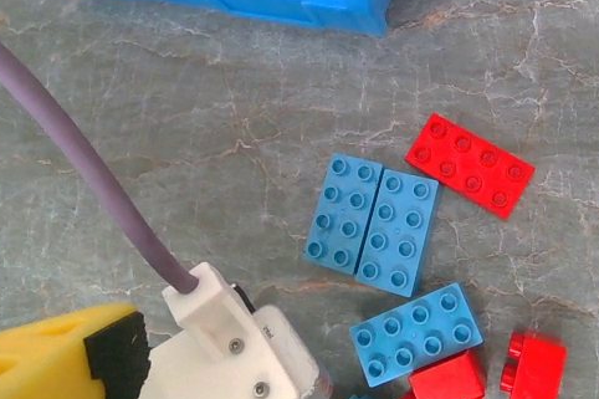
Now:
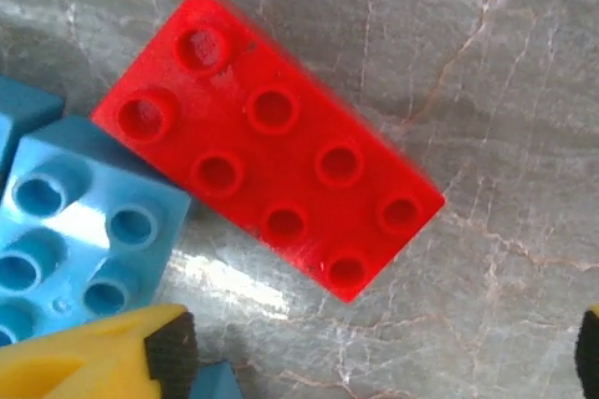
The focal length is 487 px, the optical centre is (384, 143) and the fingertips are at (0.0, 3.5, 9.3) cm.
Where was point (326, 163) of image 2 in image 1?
[483, 157]
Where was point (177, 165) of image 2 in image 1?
[432, 167]
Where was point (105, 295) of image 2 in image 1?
[413, 218]
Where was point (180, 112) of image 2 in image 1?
[432, 150]
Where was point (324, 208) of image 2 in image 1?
[486, 175]
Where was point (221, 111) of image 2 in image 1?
[445, 147]
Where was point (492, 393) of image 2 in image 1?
out of view
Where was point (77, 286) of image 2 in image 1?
[404, 214]
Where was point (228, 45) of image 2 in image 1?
[444, 128]
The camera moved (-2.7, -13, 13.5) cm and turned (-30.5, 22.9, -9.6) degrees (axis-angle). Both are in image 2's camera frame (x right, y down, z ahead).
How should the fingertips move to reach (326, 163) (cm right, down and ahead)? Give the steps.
Match in image 1: (483, 157)
Lens distortion: small
Without the rotation = (483, 157) rotated by (30.5, -22.9, 9.6) degrees = (302, -126)
Disparity in y = -126 - 163 = -289 px
Pixels from centre = -126 - 143 = -269 px
Depth = (focal length * move down - pixels from centre * move ahead) / disparity = (487 * (-13) - (-269) * 13.5) / (-289) = (-6331 - (-3631.5)) / (-289) = -2699.5 / (-289) = 9.3 cm
Right of the camera = (x - centre x) * depth / focal length = (326 - 384) * 9.3 / 487 = -1.1 cm
Down from the camera = (y - centre y) * depth / focal length = (163 - 143) * 9.3 / 487 = 0.4 cm
Offset = (right, down, depth) - fingertips = (-1.1, 0.4, 9.3) - (0.0, 3.5, 9.3) = (-1.1, -3.1, 0.0) cm
Would closing now pinch that exact spot? no
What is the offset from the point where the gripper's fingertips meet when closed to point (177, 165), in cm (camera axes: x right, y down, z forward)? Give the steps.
Match in image 1: (432, 167)
Lens distortion: small
Without the rotation = (432, 167) rotated by (30.5, -22.9, 9.6) degrees = (241, -130)
Disparity in y = -130 - 165 = -295 px
Pixels from centre = -130 - 143 = -273 px
Depth = (focal length * move down - pixels from centre * move ahead) / disparity = (487 * (-13) - (-273) * 13.5) / (-295) = (-6331 - (-3685.5)) / (-295) = -2645.5 / (-295) = 9.0 cm
Right of the camera = (x - centre x) * depth / focal length = (177 - 384) * 9.0 / 487 = -3.8 cm
Down from the camera = (y - centre y) * depth / focal length = (165 - 143) * 9.0 / 487 = 0.4 cm
Offset = (right, down, depth) - fingertips = (-3.8, 0.4, 9.0) - (0.0, 3.5, 9.3) = (-3.8, -3.1, -0.3) cm
Would closing now pinch that exact spot? no
